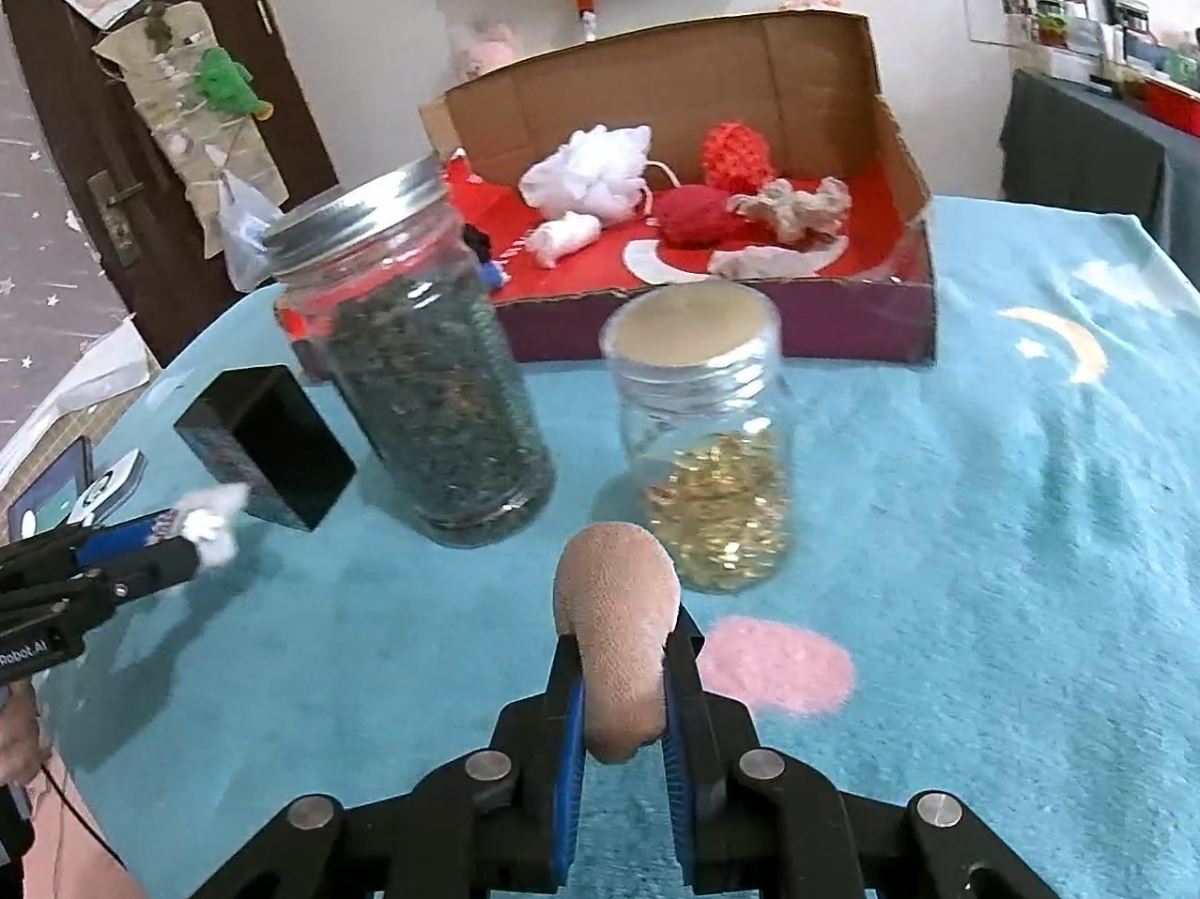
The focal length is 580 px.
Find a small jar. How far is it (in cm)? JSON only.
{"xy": [694, 353], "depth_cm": 11.7}
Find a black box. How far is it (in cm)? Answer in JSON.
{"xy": [255, 429], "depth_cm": 20.3}
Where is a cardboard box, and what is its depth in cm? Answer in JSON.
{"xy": [798, 77], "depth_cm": 32.0}
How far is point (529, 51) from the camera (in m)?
1.044
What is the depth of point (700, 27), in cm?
31.2
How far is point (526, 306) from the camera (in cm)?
24.0
